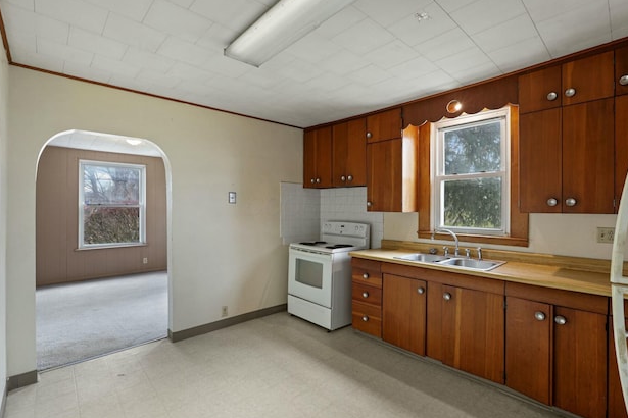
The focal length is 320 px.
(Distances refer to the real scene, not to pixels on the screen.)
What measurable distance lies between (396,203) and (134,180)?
519cm

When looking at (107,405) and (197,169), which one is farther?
(197,169)

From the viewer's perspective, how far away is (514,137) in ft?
9.07

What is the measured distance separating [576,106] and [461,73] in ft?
2.59

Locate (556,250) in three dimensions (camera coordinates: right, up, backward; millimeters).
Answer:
(1888, -321, -2529)

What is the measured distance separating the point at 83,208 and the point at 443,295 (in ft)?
19.4

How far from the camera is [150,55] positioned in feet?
7.25

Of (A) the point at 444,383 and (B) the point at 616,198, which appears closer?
(B) the point at 616,198

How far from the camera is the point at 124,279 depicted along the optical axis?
568 cm

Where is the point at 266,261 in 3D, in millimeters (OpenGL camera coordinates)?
(-582, -635, -3898)

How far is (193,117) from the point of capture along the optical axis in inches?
128

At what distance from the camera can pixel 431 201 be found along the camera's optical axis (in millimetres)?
3361

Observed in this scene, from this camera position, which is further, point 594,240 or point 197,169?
point 197,169

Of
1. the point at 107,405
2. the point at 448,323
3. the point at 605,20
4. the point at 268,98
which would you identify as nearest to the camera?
the point at 605,20

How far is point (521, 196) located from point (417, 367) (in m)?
1.60

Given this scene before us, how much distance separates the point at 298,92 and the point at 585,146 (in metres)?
2.19

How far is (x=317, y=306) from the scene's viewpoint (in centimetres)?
352

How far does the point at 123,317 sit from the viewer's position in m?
3.84

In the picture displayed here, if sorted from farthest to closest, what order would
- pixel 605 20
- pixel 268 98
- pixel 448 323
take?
pixel 268 98 → pixel 448 323 → pixel 605 20

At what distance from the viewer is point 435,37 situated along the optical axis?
195 centimetres

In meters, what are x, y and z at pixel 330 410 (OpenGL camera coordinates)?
(0.11, -1.32, -2.13)

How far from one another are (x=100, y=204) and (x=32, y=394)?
419cm

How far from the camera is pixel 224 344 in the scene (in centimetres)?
310
